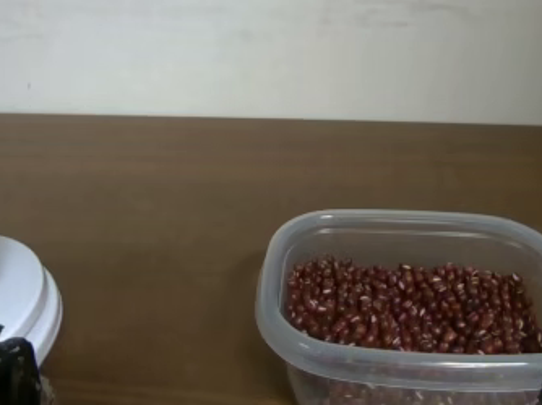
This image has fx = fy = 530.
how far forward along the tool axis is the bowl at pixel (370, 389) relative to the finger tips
Looking down the gripper's axis, the fingertips are behind the bowl at pixel (370, 389) by 10.4 cm.
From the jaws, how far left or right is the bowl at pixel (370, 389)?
To be in line with the bowl at pixel (370, 389), the fingertips should slide 3.2 cm right.
